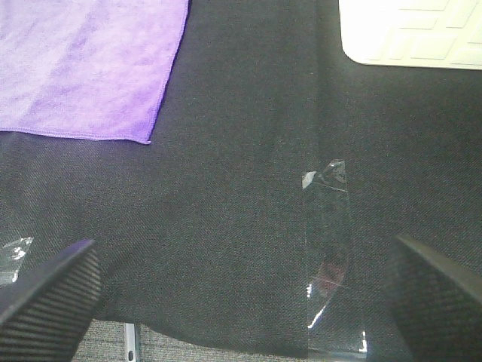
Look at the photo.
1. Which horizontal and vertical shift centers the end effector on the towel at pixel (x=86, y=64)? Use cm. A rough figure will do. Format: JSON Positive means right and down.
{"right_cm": -18, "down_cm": -3}
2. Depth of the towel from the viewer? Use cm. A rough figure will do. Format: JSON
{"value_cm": 46}
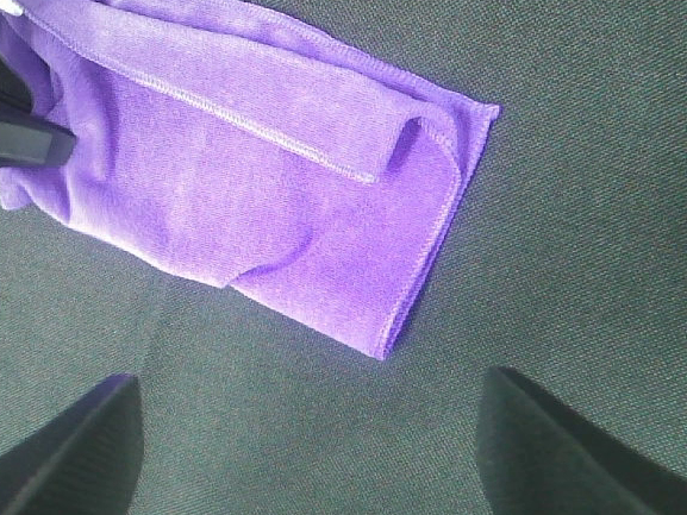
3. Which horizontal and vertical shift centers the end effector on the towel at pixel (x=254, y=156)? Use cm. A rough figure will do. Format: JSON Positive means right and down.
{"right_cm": -3, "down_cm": -2}
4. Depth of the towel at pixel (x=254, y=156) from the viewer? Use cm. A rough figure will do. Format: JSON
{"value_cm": 31}
